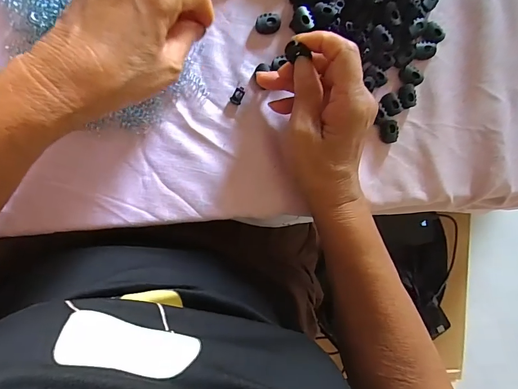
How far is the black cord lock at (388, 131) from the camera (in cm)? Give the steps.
Opposite edges: (387, 119), (387, 144)
True size ≈ 2.4 cm
Size in pixels = 144 - 119 = 25 px
Focal length ≈ 360 px
Distance = focal length × true size / size in pixels = 360 × 2.4 / 25 = 34.6 cm
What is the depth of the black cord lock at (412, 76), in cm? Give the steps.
Opposite edges: (398, 76), (423, 76)
True size ≈ 2.3 cm
Size in pixels = 423 - 398 = 25 px
Distance = focal length × true size / size in pixels = 360 × 2.3 / 25 = 33.1 cm
